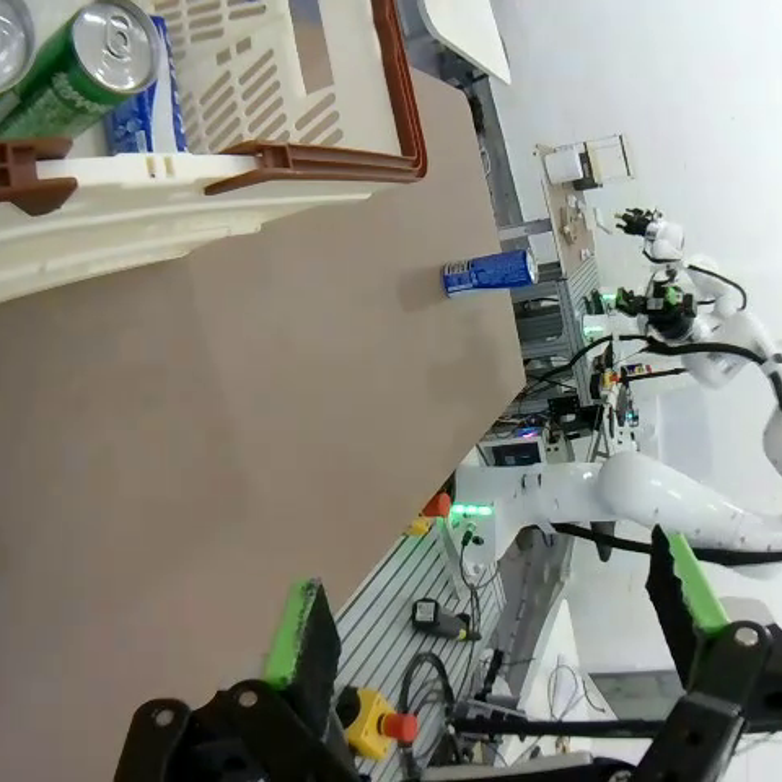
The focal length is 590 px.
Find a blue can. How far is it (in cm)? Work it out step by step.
Position in the image: (505, 269)
Edge pixels: (444, 278), (536, 266)
Size in the image = √((536 − 444)² + (278 − 266)²) = 93 px
Physical size ≈ 13.4 cm
Depth = focal length × physical size ÷ size in the image = 590 × 13.4 ÷ 93 = 85.0 cm
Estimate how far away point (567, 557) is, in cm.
458.6
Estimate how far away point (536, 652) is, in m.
1.245
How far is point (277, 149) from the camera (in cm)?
19.7
